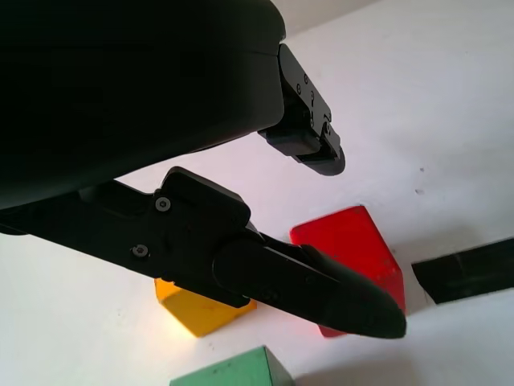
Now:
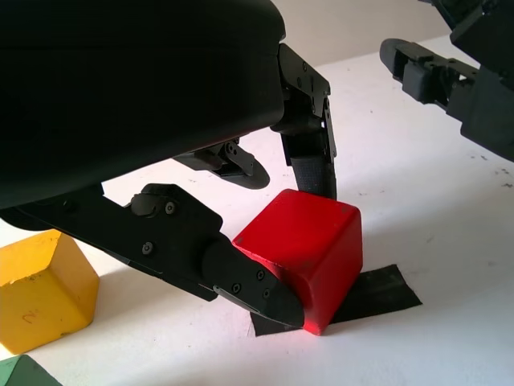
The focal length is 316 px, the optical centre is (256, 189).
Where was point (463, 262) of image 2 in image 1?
out of view
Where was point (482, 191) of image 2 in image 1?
out of view
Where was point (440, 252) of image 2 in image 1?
out of view
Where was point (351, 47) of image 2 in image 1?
out of view
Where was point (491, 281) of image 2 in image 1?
out of view
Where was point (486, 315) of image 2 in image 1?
out of view
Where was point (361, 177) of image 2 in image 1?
[489, 145]
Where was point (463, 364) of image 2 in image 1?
out of view
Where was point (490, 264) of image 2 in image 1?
out of view
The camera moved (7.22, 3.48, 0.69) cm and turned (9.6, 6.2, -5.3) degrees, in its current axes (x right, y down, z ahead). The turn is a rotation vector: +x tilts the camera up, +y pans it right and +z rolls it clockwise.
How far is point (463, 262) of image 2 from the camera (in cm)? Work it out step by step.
In image 1: out of view, so can't triangulate
Estimated depth ≈ 18.1 cm
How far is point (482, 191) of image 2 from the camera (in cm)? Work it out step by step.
In image 1: out of view, so can't triangulate
Estimated depth ≈ 22.6 cm
